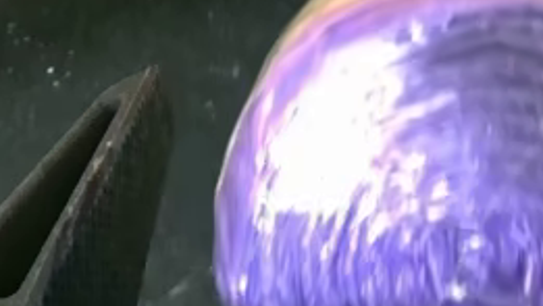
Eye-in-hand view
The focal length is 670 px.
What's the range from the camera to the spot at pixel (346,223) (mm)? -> 69
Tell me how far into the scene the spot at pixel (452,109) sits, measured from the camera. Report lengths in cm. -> 6.3
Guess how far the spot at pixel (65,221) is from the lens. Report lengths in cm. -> 9.3
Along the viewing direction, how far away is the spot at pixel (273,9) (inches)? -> 7.0
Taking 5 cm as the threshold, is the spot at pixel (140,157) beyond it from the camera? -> yes
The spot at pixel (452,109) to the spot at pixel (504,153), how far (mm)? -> 7
